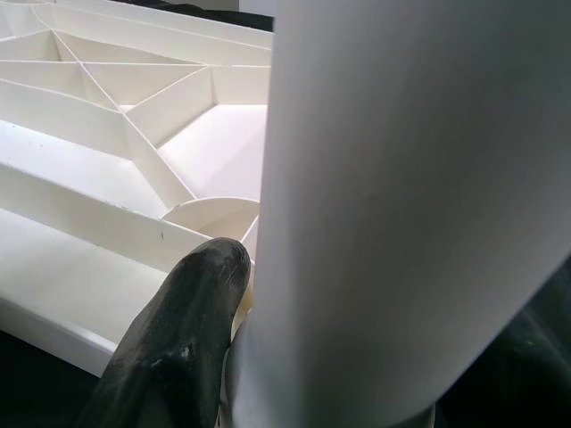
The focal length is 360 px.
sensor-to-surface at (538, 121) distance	4.1 cm
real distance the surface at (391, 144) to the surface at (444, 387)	4.4 cm
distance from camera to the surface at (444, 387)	6.1 cm
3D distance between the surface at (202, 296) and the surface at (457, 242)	4.4 cm
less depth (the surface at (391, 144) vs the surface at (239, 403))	The surface at (391, 144)
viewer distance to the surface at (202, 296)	6.6 cm
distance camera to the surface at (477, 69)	3.9 cm
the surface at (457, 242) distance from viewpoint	5.2 cm
